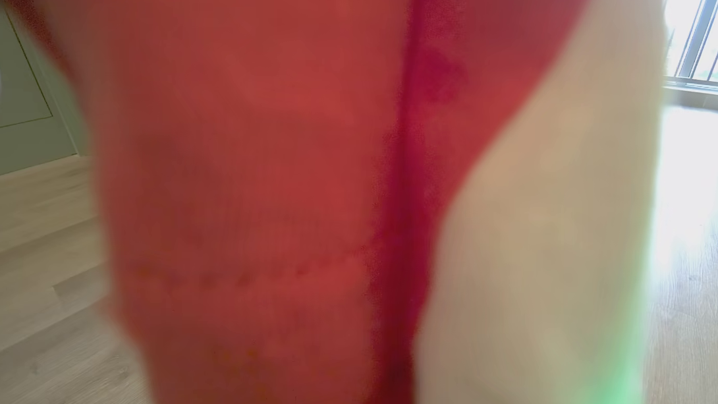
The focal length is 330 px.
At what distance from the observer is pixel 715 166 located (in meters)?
1.426

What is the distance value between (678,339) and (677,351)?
39 millimetres

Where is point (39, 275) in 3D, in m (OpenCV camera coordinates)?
(-0.942, 0.216, 0.999)

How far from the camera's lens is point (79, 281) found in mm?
967

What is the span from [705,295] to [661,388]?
1.256 ft

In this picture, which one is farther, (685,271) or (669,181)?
(669,181)

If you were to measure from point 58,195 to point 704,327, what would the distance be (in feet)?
7.428

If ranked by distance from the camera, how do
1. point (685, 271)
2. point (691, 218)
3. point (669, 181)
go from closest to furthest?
point (685, 271) < point (691, 218) < point (669, 181)

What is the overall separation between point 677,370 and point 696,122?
94.28 inches

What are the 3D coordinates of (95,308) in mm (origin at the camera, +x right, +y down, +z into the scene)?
(-676, 272, 872)

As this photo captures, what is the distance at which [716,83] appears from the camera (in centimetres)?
241.7

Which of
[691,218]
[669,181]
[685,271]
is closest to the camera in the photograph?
[685,271]

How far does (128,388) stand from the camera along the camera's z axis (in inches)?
26.55

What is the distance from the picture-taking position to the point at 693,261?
879 millimetres

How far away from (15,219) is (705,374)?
2149 millimetres

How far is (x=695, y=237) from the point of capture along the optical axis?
0.974 m

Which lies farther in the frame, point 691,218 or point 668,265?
point 691,218

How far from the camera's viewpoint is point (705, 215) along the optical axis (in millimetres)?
1075

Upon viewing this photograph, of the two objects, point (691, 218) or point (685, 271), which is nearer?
point (685, 271)

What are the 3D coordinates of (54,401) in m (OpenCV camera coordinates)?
(-0.594, 0.388, 0.656)

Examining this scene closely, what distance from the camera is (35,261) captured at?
41.48 inches

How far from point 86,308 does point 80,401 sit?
0.968 feet

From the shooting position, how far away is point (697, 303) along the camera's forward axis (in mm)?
749
